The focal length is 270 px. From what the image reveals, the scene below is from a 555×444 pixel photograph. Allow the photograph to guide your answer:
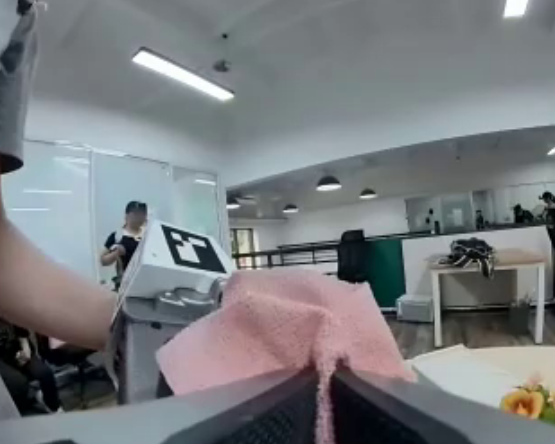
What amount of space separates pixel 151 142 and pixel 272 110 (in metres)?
1.840

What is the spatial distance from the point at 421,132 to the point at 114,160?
12.594 ft

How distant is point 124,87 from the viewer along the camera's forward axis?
3.399 metres

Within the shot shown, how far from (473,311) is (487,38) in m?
3.496

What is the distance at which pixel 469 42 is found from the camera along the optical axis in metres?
2.568

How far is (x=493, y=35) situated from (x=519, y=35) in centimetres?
36.2

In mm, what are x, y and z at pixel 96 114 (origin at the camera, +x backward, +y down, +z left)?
(-3103, -1337, 2305)

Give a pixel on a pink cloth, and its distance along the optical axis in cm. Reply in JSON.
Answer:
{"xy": [279, 322], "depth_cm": 11.8}

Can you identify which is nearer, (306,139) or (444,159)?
(306,139)

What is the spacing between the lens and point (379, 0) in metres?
2.534

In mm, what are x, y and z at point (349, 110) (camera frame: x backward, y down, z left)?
(-3479, -1540, -939)

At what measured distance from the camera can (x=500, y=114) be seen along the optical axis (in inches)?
95.81

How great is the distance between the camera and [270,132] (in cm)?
419.1

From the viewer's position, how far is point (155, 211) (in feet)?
11.909

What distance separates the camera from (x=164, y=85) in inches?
139.08

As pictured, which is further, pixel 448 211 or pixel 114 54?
pixel 448 211

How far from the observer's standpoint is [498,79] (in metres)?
2.419

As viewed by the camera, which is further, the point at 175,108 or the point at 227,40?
the point at 175,108
